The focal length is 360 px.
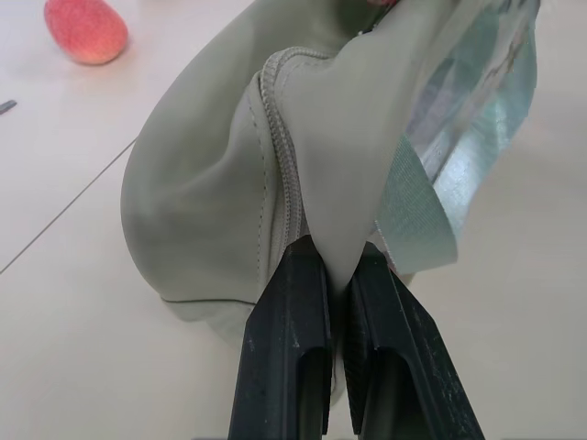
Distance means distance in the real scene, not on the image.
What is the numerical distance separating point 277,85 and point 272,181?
0.079ft

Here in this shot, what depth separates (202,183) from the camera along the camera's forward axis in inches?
4.15

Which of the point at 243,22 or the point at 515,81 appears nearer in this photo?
the point at 243,22

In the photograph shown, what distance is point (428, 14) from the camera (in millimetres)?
90

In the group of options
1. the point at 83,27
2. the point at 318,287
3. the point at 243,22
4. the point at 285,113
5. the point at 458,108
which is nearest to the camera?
the point at 318,287

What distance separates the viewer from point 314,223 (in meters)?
0.081

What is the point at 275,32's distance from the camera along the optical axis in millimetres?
114

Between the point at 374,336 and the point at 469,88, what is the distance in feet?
0.496

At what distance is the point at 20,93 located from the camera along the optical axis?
1.085ft

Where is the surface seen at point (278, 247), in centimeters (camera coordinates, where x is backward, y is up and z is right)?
(-10.6, -0.7, -0.4)

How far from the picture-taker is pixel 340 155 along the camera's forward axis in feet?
0.247

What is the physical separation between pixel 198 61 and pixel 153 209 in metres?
0.050

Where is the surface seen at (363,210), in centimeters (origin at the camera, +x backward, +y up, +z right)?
(-7.4, 0.2, 1.4)

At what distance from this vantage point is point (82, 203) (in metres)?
0.261

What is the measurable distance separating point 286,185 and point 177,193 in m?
0.037

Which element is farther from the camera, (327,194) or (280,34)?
(280,34)

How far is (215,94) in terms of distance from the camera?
0.107 meters

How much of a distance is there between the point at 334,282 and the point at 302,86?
48 millimetres

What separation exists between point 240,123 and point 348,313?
56mm

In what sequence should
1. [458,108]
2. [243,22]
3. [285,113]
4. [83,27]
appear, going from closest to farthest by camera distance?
[285,113] → [243,22] → [458,108] → [83,27]

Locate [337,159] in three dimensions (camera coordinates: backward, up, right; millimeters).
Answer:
(-75, 13, 9)

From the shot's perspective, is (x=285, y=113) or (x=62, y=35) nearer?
(x=285, y=113)

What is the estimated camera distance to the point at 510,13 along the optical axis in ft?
0.515
